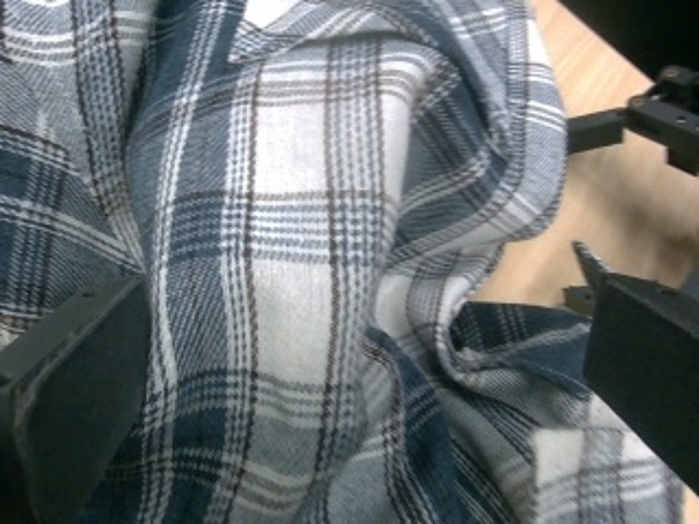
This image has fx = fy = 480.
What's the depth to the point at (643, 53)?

43.7 centimetres.

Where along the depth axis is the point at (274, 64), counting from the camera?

11.3 centimetres.

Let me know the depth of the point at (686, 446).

7.5 centimetres.

